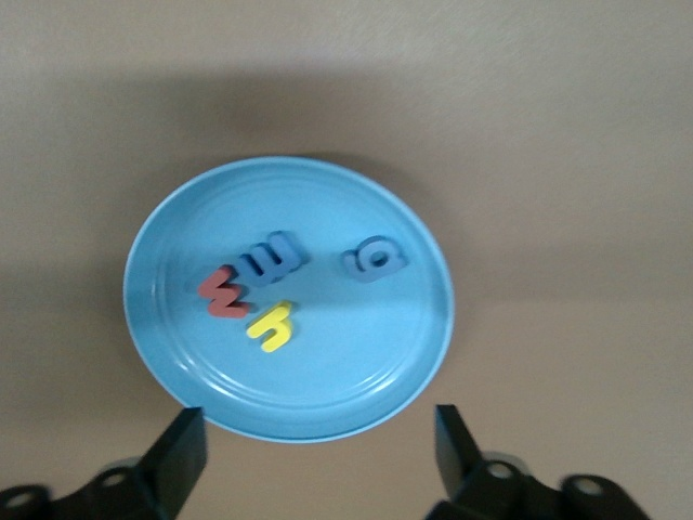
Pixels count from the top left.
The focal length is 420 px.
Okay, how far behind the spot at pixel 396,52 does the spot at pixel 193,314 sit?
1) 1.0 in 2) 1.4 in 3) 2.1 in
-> 3
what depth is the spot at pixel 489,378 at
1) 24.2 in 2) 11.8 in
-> 2
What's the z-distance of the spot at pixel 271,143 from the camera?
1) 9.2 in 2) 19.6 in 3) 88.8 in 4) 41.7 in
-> 1
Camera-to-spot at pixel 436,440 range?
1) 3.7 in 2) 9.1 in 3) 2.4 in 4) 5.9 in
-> 4
